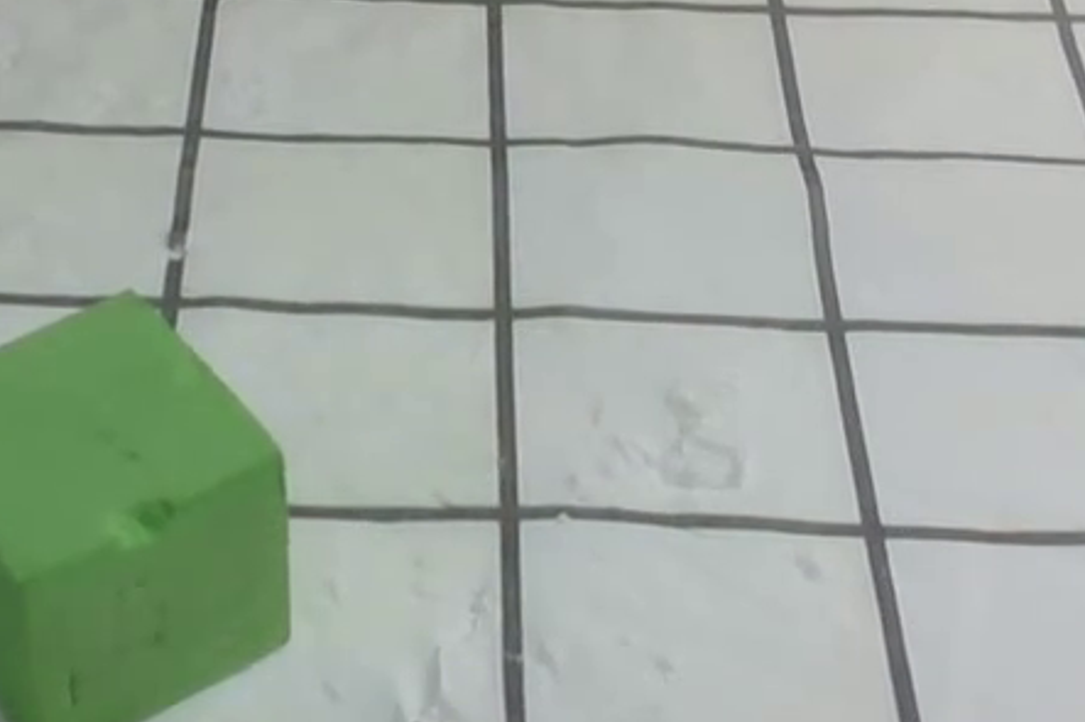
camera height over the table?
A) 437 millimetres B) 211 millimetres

B)

